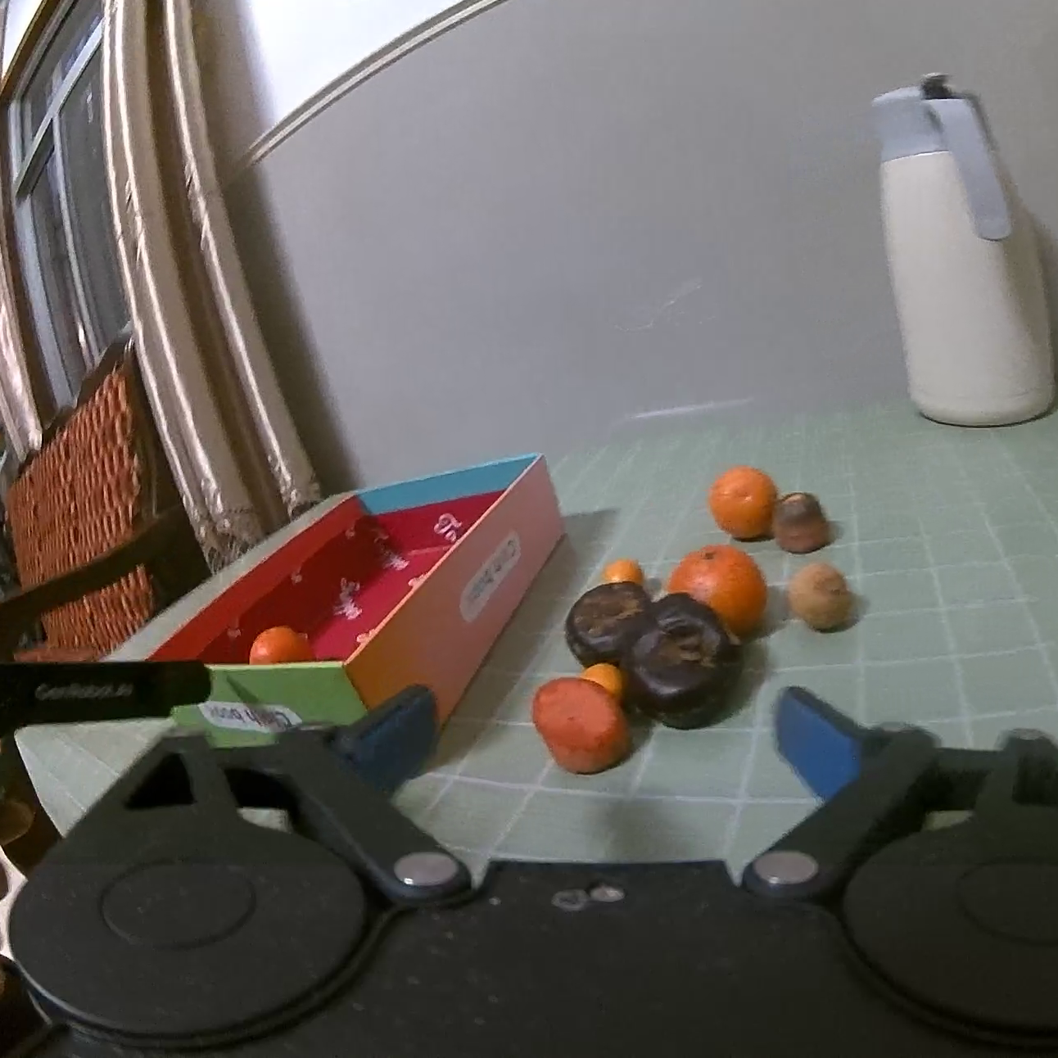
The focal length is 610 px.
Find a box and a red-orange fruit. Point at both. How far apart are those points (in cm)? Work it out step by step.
Box: at (427, 591), depth ~ 25.8 cm
Red-orange fruit: at (580, 725), depth ~ 20.8 cm
Gap across the image ~ 8.2 cm
Depth gap = 25.8 - 20.8 = 5.0 cm
Total distance = sqrt(gap across the image**2 + depth gap**2) = sqrt(8.2**2 + 5.0**2) = 9.6 cm
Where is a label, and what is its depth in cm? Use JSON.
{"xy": [251, 716], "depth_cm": 23.6}
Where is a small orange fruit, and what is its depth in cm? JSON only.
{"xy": [605, 677], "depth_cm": 23.3}
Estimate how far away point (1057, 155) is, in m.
0.36
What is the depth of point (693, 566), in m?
0.26
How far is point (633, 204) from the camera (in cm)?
53.9
